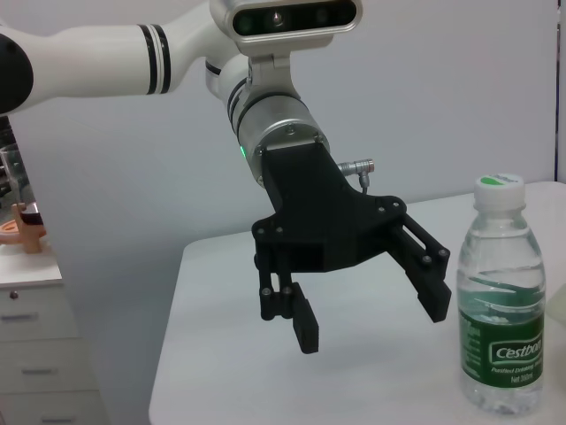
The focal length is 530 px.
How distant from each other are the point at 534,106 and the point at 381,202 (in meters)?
0.59

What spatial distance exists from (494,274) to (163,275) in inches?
23.65

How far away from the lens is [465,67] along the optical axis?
782 millimetres

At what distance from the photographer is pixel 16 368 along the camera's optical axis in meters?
1.24

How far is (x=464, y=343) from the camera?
0.40 metres

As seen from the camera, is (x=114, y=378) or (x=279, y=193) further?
(x=114, y=378)

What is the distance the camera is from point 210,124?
0.78 metres

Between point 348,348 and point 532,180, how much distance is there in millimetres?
509

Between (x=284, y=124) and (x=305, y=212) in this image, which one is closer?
(x=305, y=212)

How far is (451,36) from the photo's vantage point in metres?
0.76

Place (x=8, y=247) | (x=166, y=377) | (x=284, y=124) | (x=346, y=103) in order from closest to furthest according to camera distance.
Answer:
(x=284, y=124) → (x=166, y=377) → (x=346, y=103) → (x=8, y=247)

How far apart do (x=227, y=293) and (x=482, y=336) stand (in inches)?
13.37

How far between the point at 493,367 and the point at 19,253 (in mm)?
1262

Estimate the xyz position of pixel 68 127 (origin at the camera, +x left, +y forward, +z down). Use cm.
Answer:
(31.3, 76.7, -12.2)

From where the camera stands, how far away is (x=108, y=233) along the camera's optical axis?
827mm

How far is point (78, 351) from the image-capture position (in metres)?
1.23

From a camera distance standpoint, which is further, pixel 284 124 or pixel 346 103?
pixel 346 103

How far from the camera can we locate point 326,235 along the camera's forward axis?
1.020ft

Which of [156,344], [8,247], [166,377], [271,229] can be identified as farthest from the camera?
[8,247]

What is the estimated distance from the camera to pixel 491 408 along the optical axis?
1.327ft

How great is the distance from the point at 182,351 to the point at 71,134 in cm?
39.3

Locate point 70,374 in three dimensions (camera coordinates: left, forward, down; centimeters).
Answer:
(50.7, 125.5, 37.2)

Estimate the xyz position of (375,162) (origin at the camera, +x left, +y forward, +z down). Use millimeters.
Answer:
(-133, 824, -79)
